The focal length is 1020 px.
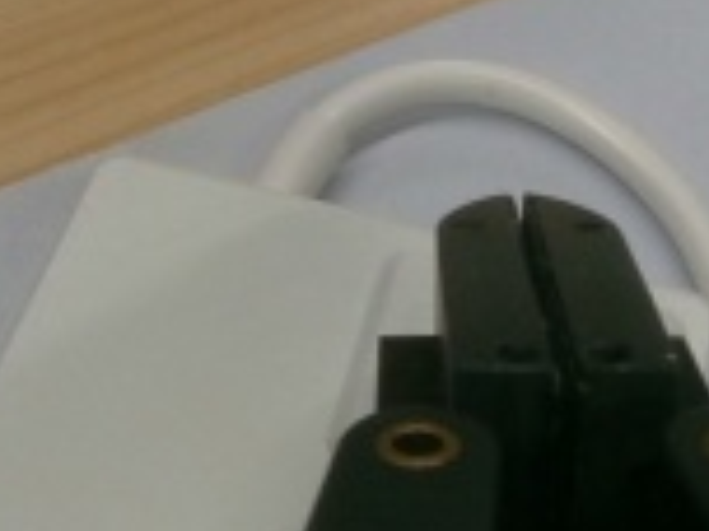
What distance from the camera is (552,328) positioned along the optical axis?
84 mm

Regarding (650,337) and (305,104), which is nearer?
(650,337)

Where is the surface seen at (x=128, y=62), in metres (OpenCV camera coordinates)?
(-0.045, -0.041, 0.206)

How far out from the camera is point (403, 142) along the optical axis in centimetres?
16.9

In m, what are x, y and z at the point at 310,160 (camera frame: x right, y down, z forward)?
(-0.007, -0.016, 0.158)

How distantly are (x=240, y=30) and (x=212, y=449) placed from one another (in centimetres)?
11.2

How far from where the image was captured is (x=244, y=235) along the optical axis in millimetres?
134

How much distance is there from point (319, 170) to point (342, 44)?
0.056 metres

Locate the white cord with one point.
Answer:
(478, 95)

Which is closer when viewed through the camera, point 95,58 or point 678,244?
point 678,244

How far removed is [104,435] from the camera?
0.405ft

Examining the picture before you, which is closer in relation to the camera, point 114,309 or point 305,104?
point 114,309

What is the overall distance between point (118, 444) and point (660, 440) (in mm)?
70

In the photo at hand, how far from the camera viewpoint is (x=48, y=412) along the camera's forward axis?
125 mm

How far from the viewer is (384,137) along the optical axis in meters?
0.168

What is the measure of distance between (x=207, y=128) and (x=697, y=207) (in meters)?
0.081

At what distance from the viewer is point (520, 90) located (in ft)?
0.537

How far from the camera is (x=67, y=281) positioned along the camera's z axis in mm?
133

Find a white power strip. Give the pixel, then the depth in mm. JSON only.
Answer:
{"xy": [128, 435], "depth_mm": 123}
